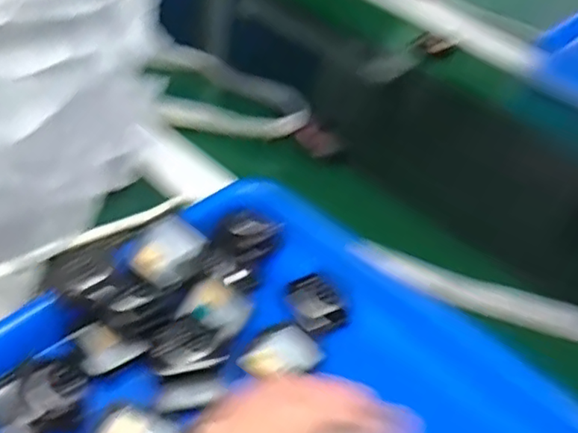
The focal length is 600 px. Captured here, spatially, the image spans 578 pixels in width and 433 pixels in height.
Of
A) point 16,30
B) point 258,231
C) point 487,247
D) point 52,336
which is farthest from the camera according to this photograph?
point 487,247

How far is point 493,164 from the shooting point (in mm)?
1090

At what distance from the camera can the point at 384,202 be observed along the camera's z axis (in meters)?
1.144

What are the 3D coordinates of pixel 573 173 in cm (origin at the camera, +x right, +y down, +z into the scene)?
(49.1, -7.4, 103.1)

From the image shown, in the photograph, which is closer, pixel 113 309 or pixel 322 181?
pixel 113 309

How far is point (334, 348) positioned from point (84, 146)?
20.6 centimetres

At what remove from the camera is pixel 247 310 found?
36.7cm

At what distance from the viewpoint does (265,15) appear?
1013 millimetres

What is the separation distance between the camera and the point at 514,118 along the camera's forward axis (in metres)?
1.063

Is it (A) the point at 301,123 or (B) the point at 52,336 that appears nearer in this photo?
(B) the point at 52,336

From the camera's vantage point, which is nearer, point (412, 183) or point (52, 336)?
point (52, 336)

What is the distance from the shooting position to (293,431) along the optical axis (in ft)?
0.725

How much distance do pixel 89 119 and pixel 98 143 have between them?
2.8 cm

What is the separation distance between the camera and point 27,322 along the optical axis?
338 millimetres

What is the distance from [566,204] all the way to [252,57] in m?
0.601

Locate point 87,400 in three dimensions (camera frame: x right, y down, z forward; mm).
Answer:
(-108, 99, 321)

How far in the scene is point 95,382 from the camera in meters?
0.328

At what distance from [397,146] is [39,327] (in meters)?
0.871

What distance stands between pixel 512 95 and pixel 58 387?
3.113ft

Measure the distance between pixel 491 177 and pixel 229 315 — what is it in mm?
844

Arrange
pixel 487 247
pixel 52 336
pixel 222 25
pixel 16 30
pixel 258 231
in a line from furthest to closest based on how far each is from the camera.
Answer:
pixel 487 247 > pixel 222 25 > pixel 258 231 > pixel 52 336 > pixel 16 30

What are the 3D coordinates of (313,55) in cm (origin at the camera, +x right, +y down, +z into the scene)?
(4.3, -28.2, 104.6)

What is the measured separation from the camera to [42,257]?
0.380 meters
